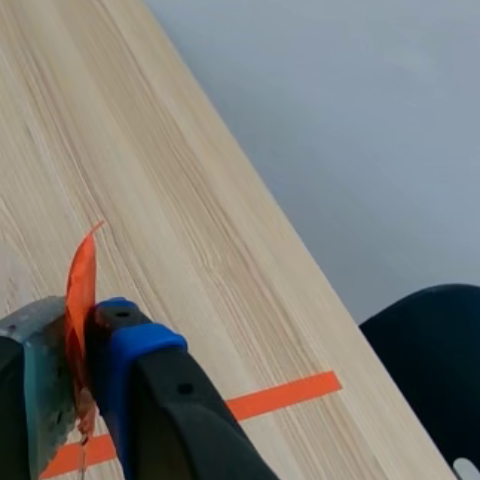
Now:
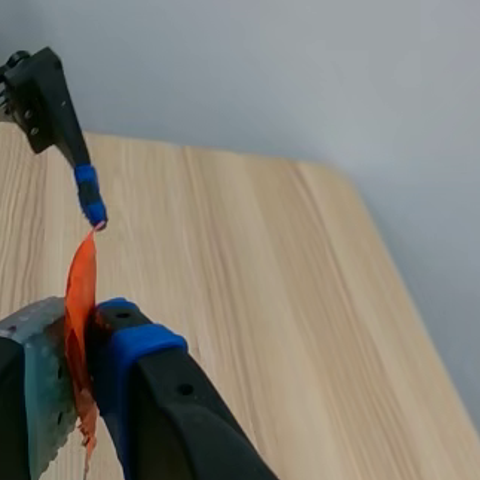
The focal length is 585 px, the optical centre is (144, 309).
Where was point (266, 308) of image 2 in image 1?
[81, 94]
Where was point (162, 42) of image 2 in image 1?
out of view
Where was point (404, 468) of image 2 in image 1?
[206, 196]
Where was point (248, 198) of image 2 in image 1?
[50, 9]
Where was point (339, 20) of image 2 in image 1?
out of view
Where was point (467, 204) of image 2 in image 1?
[235, 1]
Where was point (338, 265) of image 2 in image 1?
[136, 58]
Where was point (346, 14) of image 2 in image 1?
out of view
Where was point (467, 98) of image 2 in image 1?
out of view
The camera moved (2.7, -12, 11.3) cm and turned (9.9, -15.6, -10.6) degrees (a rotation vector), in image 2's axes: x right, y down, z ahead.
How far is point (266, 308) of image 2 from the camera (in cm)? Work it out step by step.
In image 1: (81, 94)
Lens distortion: small
Without the rotation = (81, 94) rotated by (-9.9, 15.6, 10.6) degrees = (271, 207)
Parallax in y = 207 - 308 = -101 px
Pixels from centre = 207 - 309 = -102 px
Depth = (focal length * move down - pixels from centre * move ahead) / parallax = (585 * (-12) - (-102) * 11.3) / (-101) = (-7020 - (-1152.6)) / (-101) = -5867.4 / (-101) = 58.1 cm
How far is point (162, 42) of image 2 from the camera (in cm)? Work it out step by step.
In image 1: out of view, so can't triangulate
Depth by eye: about 76.3 cm
